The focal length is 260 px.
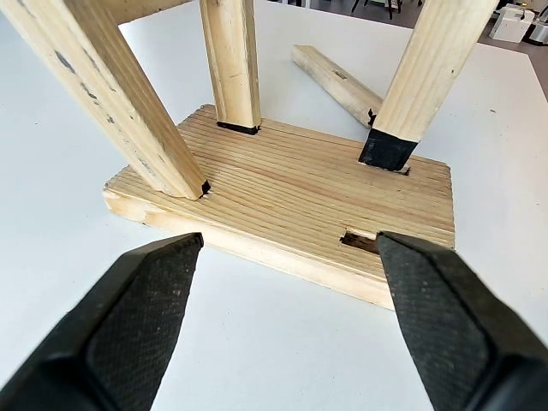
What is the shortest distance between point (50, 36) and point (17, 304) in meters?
0.14

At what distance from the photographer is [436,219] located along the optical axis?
0.17m

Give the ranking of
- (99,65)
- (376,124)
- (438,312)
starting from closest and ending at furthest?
(438,312) < (99,65) < (376,124)

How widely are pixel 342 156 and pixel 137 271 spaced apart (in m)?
0.18

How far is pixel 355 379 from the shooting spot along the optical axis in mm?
135

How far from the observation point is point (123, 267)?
6.5cm

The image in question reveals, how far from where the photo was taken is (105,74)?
11.4 cm

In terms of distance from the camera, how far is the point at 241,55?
0.19 metres

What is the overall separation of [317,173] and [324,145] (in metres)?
0.04

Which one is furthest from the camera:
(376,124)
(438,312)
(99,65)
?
(376,124)

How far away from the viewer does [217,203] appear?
0.17m

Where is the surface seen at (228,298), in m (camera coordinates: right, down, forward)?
(-0.032, 0.047, 0.158)

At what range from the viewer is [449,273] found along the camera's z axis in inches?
2.44

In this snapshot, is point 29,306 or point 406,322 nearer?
point 406,322

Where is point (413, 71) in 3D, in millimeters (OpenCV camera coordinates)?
(80, -91, 158)

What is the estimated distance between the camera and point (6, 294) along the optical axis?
5.94 inches

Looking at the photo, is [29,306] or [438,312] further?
[29,306]

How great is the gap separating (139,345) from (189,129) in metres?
0.20

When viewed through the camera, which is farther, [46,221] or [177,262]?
[46,221]

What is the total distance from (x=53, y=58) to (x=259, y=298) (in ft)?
0.51

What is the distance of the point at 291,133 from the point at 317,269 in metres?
0.13

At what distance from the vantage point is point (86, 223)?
187 millimetres

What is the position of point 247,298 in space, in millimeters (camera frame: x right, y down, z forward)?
(-21, 47, 159)
